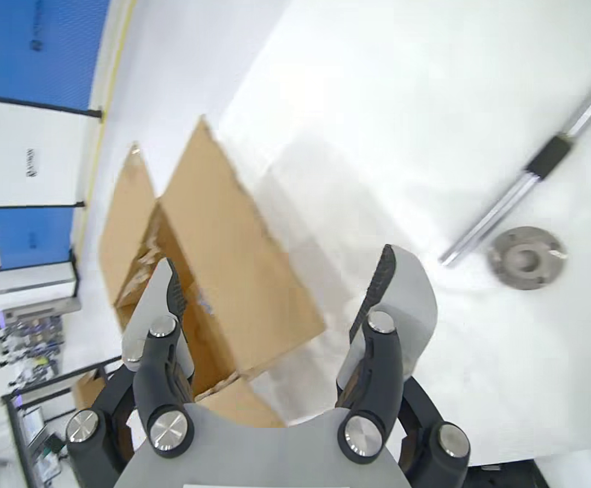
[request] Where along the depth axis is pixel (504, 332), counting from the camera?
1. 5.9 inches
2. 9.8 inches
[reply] 2
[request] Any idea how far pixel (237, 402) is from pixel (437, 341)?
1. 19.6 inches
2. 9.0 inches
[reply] 2
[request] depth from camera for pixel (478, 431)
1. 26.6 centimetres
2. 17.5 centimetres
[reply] 1
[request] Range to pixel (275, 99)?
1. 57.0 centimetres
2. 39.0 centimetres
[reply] 2
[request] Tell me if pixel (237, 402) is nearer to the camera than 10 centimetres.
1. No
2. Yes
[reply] 1
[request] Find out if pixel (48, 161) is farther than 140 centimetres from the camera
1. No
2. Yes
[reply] 2
